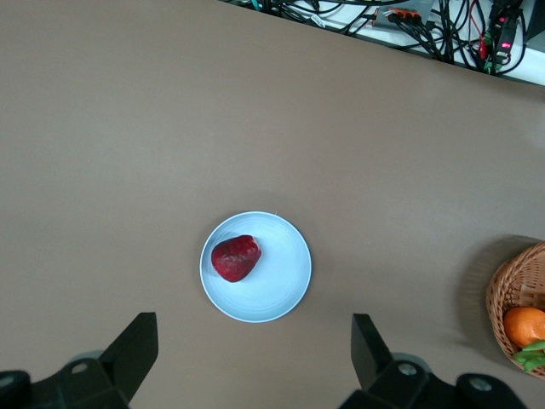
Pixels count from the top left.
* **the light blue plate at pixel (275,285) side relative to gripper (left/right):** Right.
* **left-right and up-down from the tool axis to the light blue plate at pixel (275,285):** Right by 10 mm, then down by 118 mm.
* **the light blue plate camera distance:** 604 mm.
